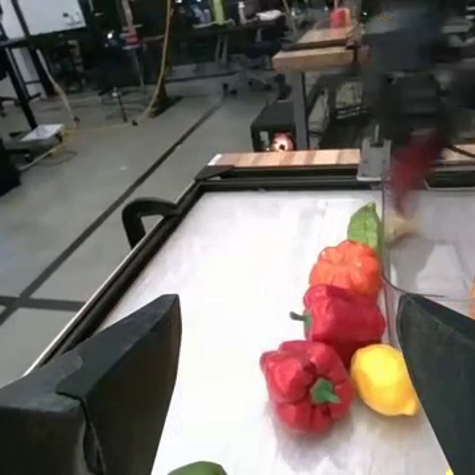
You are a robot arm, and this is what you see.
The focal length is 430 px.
Would nudging the camera leftward bring the yellow lemon at pixel (x=379, y=364) closer to the middle of the view?
=> No.
In the camera view, which side of the yellow lemon at pixel (x=379, y=364), right or left, faces toward the gripper?
=> Left.
